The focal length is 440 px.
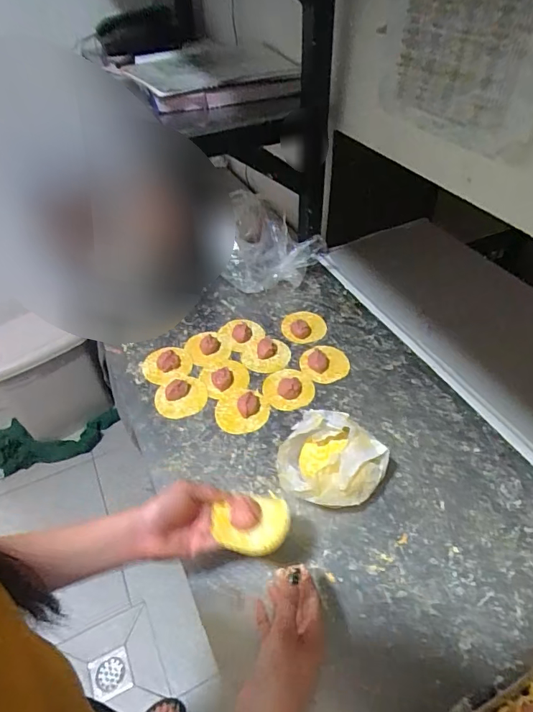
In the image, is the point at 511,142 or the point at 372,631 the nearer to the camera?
the point at 372,631

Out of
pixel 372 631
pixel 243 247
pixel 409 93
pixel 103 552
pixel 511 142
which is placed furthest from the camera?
pixel 243 247

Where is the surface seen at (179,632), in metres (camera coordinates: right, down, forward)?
(-0.230, 0.735, 1.183)

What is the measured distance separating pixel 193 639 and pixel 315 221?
1103mm

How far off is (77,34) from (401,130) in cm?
87.0

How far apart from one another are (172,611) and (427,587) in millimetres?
936

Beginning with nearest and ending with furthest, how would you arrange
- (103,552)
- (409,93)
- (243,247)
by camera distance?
(103,552), (409,93), (243,247)

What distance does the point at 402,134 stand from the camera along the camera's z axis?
0.700 metres

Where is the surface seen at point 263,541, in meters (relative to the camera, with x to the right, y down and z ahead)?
(-0.003, 0.189, 0.453)

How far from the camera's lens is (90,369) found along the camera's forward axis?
145.6 cm

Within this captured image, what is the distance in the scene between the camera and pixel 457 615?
1.612 feet

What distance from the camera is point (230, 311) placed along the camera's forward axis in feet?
2.875

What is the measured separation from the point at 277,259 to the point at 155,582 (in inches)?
38.07

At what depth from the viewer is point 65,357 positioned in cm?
144.2

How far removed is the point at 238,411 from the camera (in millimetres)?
696

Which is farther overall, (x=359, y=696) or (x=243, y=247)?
(x=243, y=247)

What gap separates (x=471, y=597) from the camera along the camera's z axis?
1.652 feet

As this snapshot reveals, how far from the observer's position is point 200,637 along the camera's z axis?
1.179 meters

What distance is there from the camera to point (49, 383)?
4.857 ft

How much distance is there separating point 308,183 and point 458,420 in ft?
1.669

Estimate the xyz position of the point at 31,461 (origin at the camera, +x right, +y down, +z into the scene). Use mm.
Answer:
(-818, 366, 1547)

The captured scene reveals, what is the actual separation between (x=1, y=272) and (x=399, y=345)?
1.209 meters

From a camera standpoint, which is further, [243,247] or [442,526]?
[243,247]
